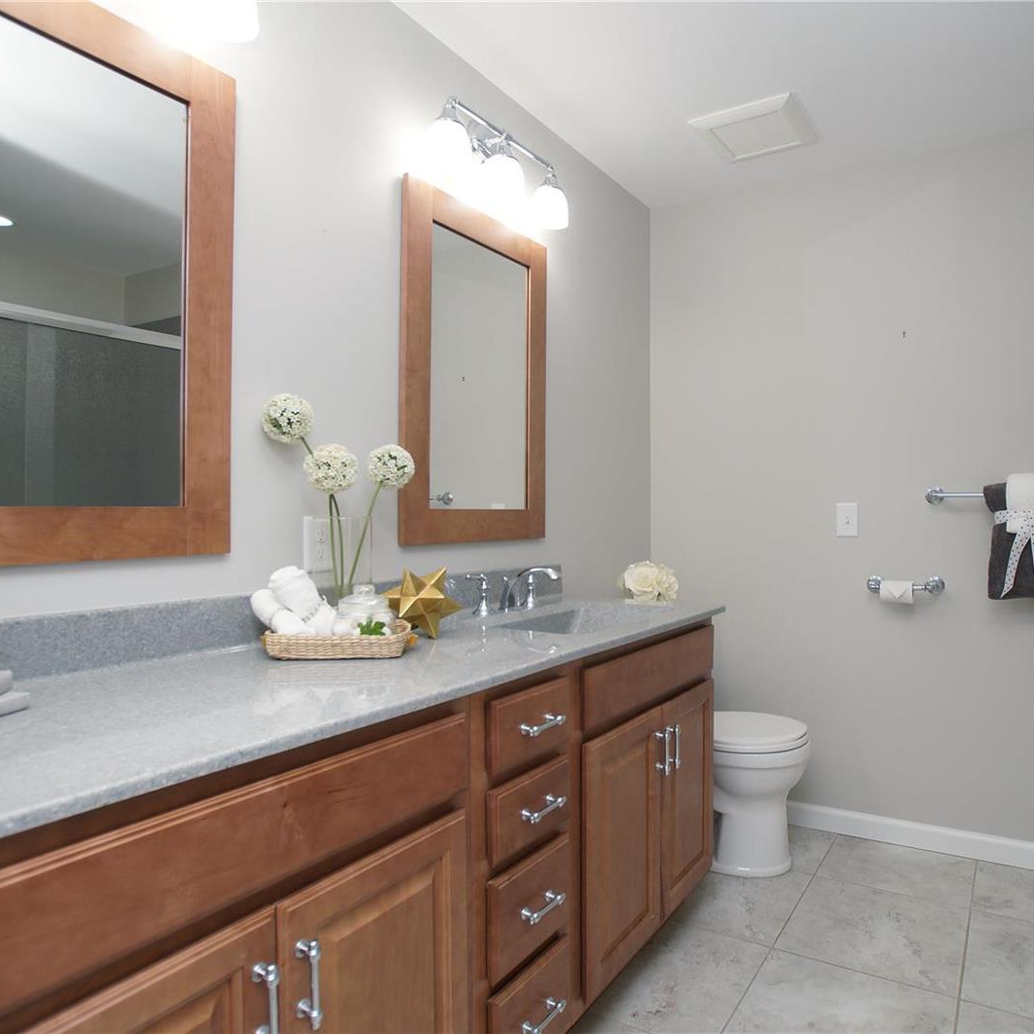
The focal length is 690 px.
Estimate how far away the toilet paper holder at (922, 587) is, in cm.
238.3
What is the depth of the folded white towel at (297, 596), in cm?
136.0
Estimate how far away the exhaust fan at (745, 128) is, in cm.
228.5
